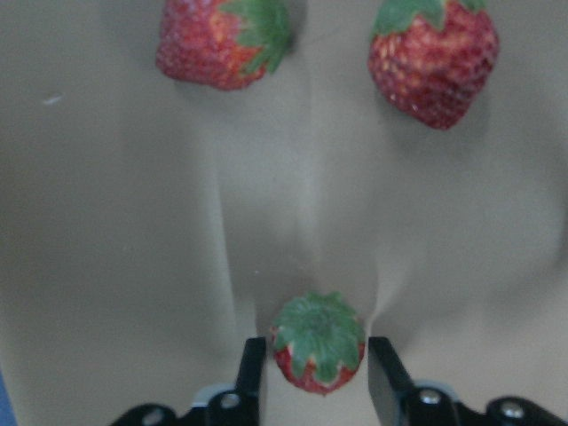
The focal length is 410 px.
| the strawberry near (435, 48) side relative to gripper (left/right) | Right |
| the strawberry near (435, 48) vert. offset from the tool axis, wrist cam | Up by 102 mm |
